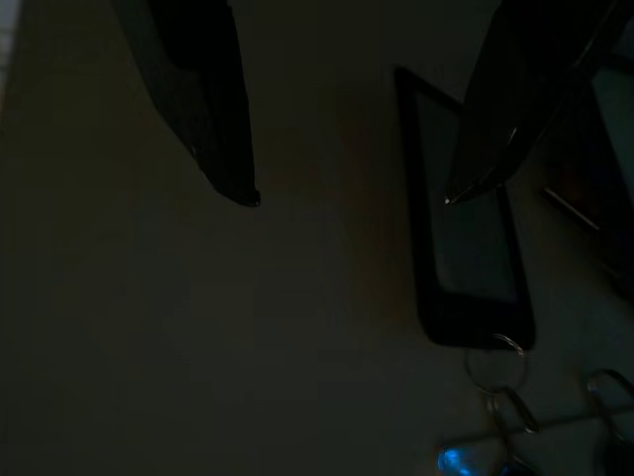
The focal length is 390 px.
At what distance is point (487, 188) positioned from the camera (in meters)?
0.09

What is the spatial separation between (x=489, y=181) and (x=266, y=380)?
3.33 inches

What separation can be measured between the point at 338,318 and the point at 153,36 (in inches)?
3.87

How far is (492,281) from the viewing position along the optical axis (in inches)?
5.86

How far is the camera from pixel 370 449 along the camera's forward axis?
123mm

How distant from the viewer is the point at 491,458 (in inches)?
5.16

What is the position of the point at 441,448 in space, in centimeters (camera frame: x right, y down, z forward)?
(4.1, 6.6, 12.9)

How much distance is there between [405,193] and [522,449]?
10.1cm

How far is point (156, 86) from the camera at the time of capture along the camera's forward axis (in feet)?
0.22

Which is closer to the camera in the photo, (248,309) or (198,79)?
(198,79)

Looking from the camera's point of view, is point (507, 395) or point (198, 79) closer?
point (198, 79)

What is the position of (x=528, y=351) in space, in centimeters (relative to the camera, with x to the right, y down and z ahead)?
(8.0, 4.0, 14.8)

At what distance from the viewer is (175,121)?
0.07 metres

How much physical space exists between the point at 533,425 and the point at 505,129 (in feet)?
0.37

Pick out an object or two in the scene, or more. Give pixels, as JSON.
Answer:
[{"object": "card holder", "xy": [467, 268]}]

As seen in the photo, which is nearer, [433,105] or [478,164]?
[478,164]

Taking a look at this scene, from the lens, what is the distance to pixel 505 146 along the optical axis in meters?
0.08

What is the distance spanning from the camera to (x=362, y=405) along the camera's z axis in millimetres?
127
